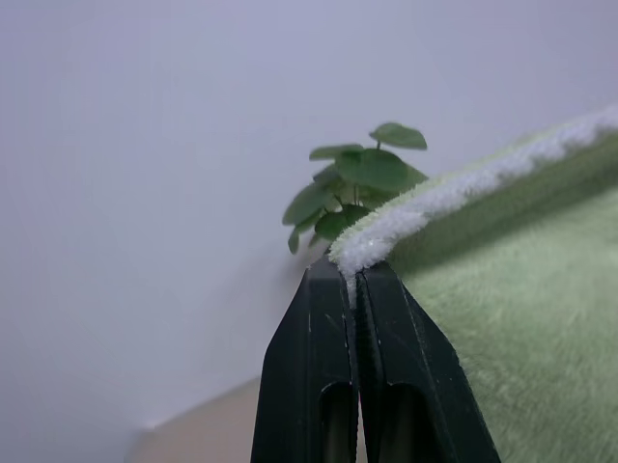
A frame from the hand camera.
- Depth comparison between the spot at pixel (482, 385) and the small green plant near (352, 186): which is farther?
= small green plant near (352, 186)
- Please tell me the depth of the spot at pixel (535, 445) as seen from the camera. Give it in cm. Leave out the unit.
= 7.3
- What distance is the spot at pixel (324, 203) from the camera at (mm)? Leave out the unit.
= 420
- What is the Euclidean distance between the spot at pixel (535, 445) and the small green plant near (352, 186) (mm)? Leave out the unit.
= 342
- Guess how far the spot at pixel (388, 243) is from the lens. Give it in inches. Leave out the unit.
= 3.5
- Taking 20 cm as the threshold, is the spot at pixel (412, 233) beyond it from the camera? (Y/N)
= N
